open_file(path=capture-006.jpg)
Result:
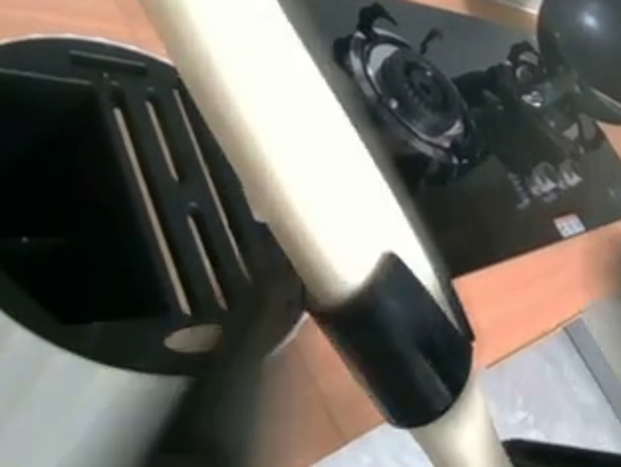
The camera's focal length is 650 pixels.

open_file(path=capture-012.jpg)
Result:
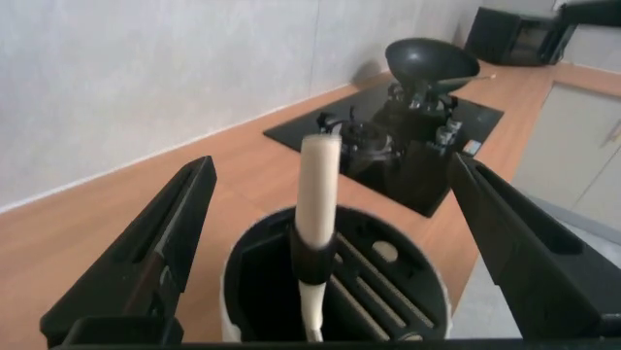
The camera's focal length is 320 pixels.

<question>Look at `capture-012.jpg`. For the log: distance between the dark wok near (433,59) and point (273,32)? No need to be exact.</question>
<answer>21 inches or so.</answer>
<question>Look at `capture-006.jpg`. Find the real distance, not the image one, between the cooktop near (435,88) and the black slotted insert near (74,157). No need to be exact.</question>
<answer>Close to 21 inches.</answer>
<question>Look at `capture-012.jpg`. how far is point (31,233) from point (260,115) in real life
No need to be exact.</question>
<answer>About 20 inches apart.</answer>
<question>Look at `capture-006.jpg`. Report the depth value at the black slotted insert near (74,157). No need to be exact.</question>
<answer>10 inches, roughly.</answer>
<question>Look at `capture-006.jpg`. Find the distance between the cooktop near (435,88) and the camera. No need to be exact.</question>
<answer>28 inches or so.</answer>
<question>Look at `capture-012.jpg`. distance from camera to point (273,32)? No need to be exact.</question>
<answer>About 28 inches from the camera.</answer>
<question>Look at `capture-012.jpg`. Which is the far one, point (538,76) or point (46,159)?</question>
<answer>I'd go with point (538,76).</answer>
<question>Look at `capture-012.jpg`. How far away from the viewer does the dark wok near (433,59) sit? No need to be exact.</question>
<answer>38 inches, roughly.</answer>
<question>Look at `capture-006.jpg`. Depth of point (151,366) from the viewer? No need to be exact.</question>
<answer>8 inches, roughly.</answer>
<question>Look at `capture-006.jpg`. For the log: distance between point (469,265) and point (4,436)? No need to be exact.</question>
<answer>Approximately 19 inches.</answer>
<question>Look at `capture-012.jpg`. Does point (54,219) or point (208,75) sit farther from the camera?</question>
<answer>Point (208,75) is farther.</answer>
